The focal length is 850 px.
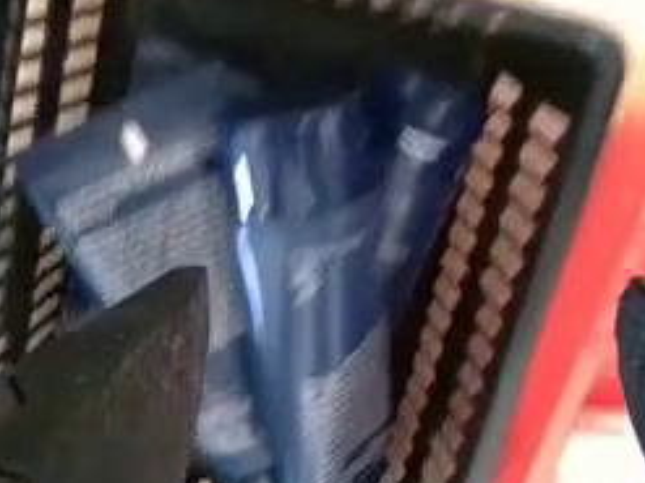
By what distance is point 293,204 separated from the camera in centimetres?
16.0

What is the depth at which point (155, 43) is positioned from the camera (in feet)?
0.63

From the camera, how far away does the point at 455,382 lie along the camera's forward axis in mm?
181

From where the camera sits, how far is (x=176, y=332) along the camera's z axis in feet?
0.30

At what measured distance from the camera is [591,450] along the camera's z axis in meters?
0.20

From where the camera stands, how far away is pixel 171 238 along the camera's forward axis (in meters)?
0.17

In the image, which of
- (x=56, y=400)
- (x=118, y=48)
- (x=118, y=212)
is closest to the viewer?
(x=56, y=400)

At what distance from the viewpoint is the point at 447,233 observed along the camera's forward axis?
19.0cm

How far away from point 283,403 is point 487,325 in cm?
4.3

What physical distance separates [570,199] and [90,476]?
0.11 m

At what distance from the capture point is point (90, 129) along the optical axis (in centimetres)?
16.3

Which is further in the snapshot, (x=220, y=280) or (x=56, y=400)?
(x=220, y=280)

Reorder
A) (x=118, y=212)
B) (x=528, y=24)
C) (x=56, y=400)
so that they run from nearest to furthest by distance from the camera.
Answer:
1. (x=56, y=400)
2. (x=528, y=24)
3. (x=118, y=212)

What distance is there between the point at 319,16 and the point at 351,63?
1.3cm

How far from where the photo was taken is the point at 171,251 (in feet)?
0.56

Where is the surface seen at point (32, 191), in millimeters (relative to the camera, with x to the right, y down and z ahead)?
(-56, -10, 163)

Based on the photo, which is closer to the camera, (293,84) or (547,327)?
(547,327)

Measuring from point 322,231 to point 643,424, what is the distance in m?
0.08

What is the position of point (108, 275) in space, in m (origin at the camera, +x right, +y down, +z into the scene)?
(-0.042, 0.006, 0.170)

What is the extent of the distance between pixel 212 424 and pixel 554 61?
0.328ft

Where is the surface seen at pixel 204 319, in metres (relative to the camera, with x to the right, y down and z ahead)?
(-0.014, 0.009, 0.103)
